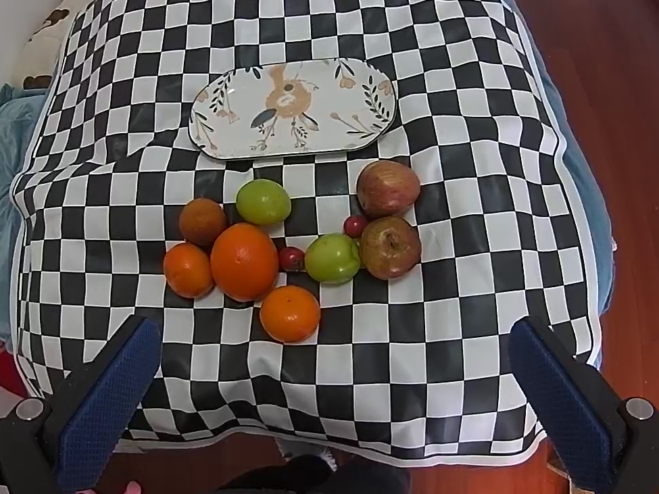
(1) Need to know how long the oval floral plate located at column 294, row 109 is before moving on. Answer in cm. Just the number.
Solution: 28.4
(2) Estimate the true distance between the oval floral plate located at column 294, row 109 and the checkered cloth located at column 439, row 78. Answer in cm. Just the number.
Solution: 20.2
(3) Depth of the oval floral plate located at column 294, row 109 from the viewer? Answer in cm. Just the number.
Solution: 56.1
